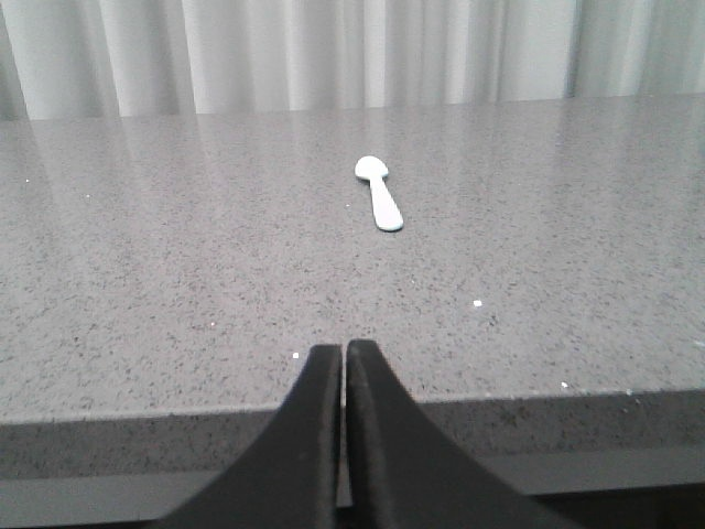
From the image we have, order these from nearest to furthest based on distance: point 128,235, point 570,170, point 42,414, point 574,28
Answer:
point 42,414 < point 128,235 < point 570,170 < point 574,28

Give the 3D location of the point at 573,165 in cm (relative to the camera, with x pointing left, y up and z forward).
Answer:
(-23.7, 7.6, 55.7)

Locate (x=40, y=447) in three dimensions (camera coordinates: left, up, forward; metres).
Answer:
(0.144, -0.100, 0.266)

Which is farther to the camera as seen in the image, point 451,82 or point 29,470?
point 451,82

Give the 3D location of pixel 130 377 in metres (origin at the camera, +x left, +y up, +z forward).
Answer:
(0.108, -0.070, 0.283)

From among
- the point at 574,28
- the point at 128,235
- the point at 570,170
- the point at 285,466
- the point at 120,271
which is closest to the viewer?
the point at 285,466

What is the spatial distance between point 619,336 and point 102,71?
32.17 inches

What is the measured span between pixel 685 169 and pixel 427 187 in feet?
0.828

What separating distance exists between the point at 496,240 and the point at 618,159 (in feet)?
0.815

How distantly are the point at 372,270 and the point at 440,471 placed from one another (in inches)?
12.01

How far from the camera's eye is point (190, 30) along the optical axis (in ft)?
2.581

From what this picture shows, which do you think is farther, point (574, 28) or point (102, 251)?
point (574, 28)

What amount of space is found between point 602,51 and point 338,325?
29.63 inches

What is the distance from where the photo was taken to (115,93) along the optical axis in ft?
2.732

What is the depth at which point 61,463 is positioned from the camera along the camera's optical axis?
271mm

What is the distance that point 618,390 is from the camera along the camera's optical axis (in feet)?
0.863

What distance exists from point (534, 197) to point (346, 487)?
1.053 ft

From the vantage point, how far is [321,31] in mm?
827

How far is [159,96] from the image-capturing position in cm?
86.0

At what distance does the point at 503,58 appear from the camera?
863 mm

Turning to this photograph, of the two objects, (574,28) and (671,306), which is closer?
(671,306)

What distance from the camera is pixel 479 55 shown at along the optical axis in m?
0.842

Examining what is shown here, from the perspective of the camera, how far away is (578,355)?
28.7 centimetres
